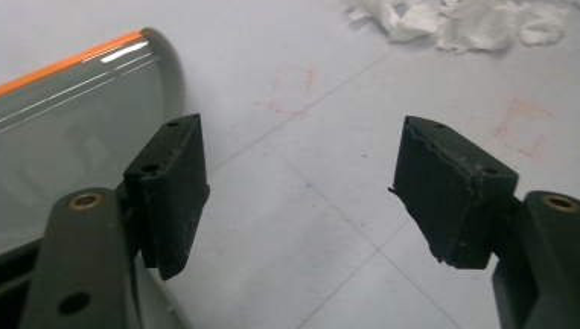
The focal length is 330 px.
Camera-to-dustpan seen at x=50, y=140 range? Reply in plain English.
0.192 m or so.
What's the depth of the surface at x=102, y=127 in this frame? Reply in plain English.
Close to 0.199 m.
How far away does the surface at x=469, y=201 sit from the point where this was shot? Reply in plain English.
Roughly 0.078 m from the viewpoint.
